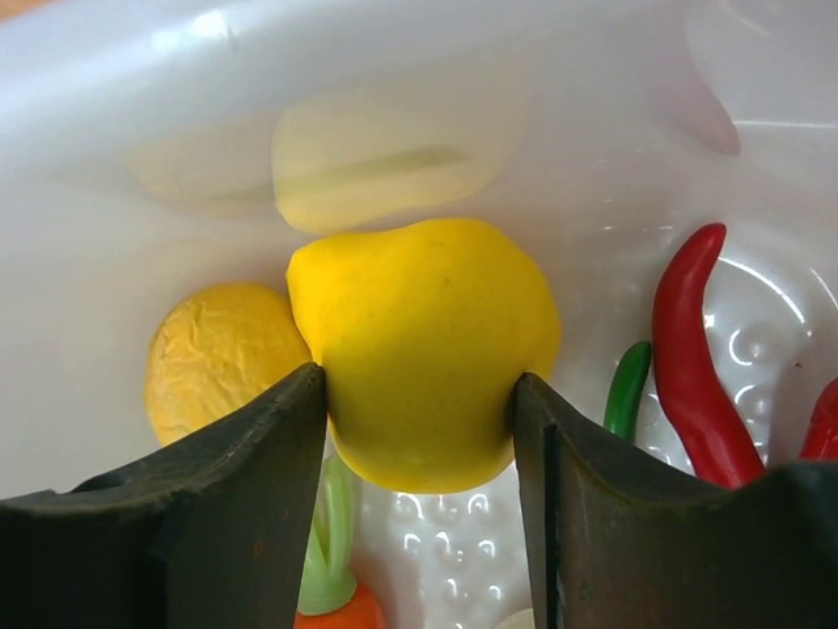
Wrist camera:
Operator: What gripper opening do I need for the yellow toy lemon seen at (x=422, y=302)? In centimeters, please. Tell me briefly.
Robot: About 6.0 cm.
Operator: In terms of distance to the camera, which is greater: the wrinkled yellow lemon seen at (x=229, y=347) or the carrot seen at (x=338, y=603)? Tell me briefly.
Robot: The farther one is the carrot.
